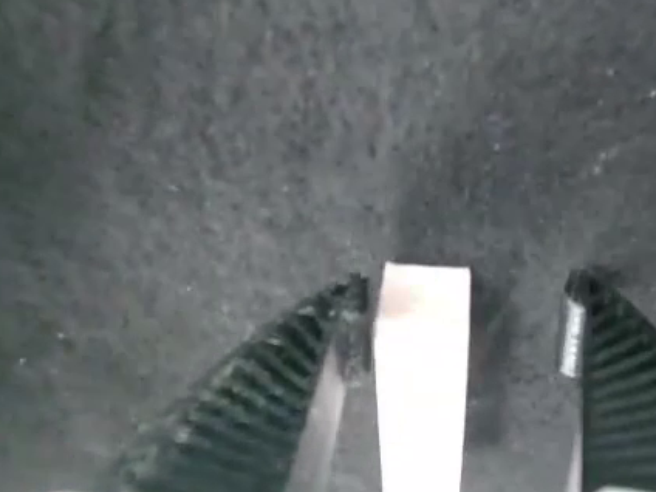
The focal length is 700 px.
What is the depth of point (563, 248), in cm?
12.2
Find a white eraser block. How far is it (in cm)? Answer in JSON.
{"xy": [423, 387], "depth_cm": 12.2}
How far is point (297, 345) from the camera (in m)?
0.109
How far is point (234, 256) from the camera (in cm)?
13.1
